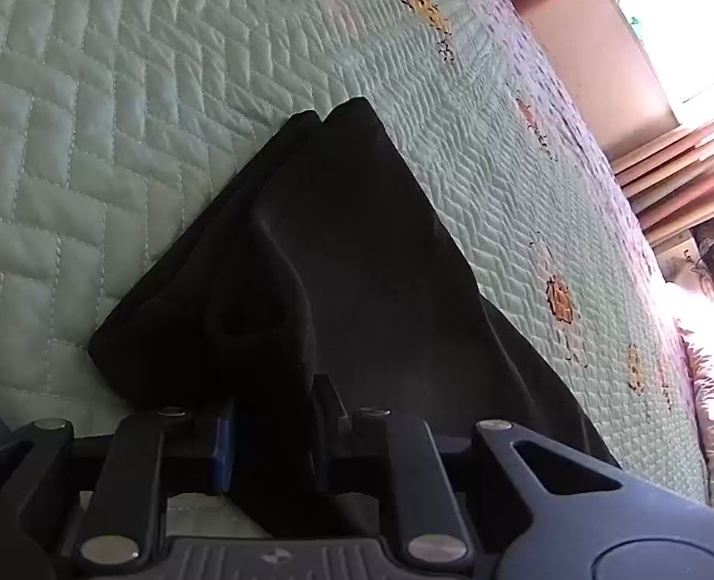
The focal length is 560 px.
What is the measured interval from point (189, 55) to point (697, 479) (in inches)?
52.25

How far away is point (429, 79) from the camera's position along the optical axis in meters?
0.464

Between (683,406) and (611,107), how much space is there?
168.3 centimetres

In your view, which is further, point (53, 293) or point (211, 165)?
point (211, 165)

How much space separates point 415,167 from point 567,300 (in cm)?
27.5

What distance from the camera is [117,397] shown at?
136 mm

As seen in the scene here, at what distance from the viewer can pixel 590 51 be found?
7.356ft

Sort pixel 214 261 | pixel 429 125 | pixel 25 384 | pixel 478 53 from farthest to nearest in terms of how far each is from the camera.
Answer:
pixel 478 53 → pixel 429 125 → pixel 214 261 → pixel 25 384

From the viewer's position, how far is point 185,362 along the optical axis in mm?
135

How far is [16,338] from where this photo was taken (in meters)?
0.118

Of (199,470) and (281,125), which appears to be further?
(281,125)

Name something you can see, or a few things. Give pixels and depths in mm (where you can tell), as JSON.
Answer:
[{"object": "black garment", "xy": [328, 263]}, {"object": "mint-green quilt", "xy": [44, 39], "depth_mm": 148}]

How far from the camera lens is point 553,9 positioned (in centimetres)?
216.0

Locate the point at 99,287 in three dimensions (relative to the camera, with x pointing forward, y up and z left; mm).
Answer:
(142, 0, 71)

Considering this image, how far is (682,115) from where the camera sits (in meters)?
2.261

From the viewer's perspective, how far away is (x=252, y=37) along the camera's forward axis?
0.253m

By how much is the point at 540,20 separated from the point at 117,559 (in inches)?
103.09

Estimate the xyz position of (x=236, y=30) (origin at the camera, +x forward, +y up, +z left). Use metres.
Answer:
(0.243, 0.125, 0.056)
